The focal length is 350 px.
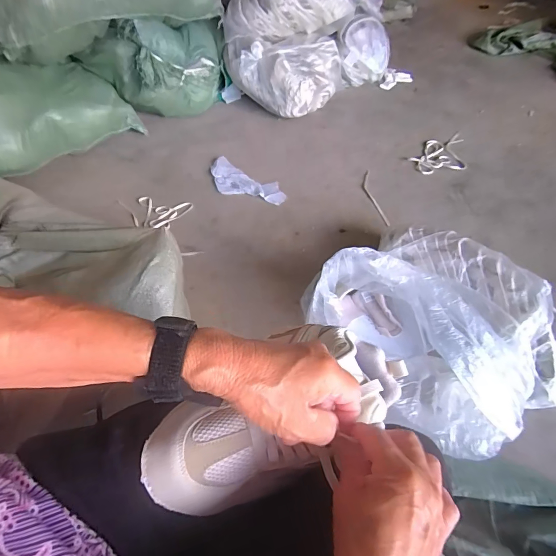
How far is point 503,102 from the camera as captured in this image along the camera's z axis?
1400 mm

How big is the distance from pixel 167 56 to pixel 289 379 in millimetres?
1352

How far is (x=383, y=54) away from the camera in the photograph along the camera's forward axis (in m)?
1.439

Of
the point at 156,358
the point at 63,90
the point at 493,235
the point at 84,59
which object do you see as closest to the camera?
the point at 156,358

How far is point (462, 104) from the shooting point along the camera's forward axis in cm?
140.9

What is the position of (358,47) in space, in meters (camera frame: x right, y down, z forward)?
(0.329, -0.945, 1.451)

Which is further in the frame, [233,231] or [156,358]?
[233,231]

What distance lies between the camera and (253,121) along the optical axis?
4.625 feet

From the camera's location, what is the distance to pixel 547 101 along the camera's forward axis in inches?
55.33

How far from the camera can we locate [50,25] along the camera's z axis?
1071 millimetres

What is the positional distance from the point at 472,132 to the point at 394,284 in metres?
0.958

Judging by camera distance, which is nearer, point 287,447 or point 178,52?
point 287,447

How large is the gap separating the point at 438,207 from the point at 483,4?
1905mm

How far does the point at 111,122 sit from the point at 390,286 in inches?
43.58

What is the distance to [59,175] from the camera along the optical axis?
1.150 m

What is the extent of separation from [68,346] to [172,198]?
0.945 m

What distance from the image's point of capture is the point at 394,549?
20.1cm

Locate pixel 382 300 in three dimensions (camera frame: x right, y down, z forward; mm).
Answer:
(220, 48, 743)

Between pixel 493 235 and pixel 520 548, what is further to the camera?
pixel 493 235

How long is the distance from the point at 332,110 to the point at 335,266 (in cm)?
100.8

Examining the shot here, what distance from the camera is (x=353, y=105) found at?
4.707 feet

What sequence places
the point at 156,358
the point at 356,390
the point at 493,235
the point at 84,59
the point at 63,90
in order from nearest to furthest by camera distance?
the point at 156,358, the point at 356,390, the point at 493,235, the point at 63,90, the point at 84,59

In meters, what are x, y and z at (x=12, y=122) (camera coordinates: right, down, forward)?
(-0.780, -0.455, 1.036)
